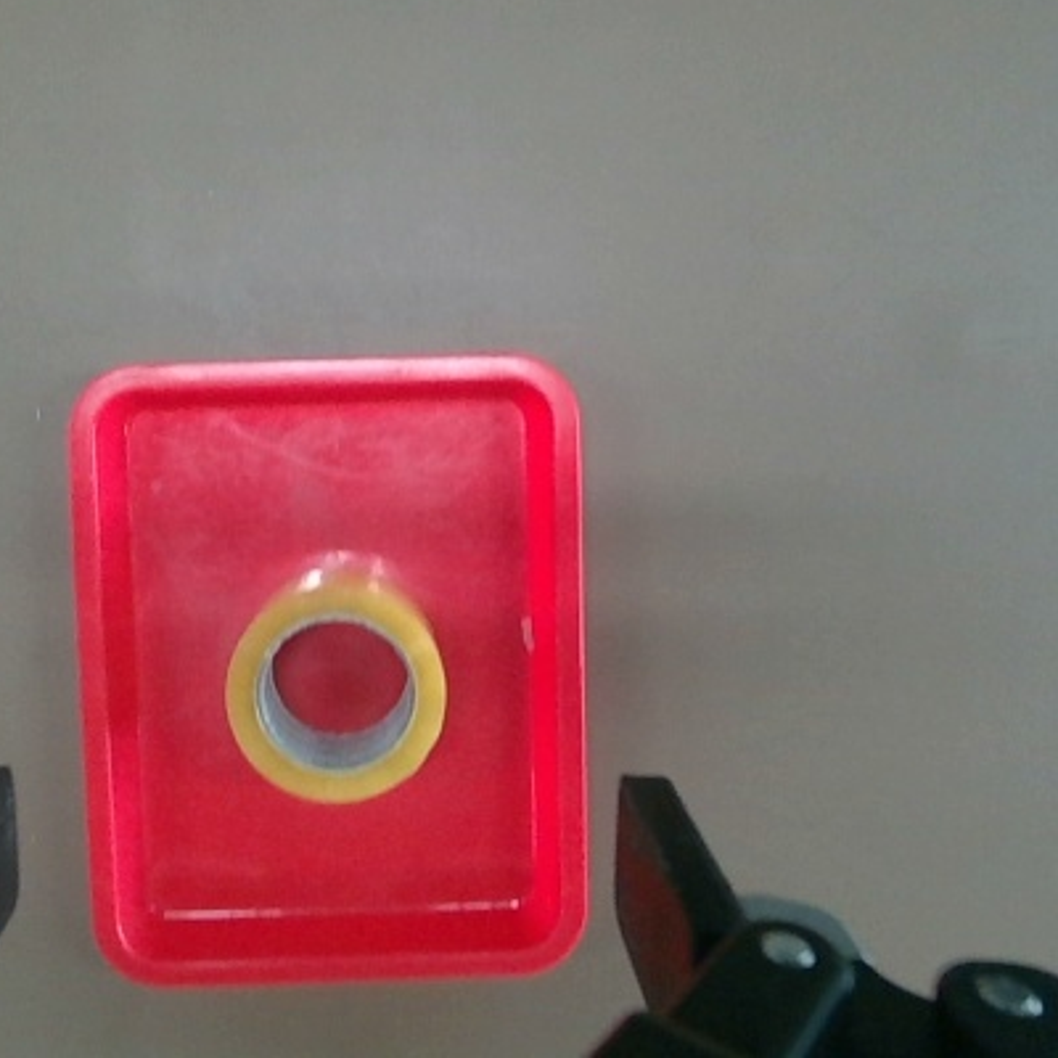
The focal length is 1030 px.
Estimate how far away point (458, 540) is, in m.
0.565
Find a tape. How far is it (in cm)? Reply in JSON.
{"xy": [249, 715], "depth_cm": 52.0}
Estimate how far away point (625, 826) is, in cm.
14.2
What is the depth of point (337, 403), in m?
0.560
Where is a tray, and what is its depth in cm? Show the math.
Pixel: (154, 556)
Opposite edges: (323, 362), (342, 980)
Size in pixels = √((342 - 323)² + (980 - 362)²) = 618 px
Physical size ≈ 33.4 cm
Distance from the camera = focal length × physical size / size in pixels = 1030 × 33.4 / 618 = 55.7 cm
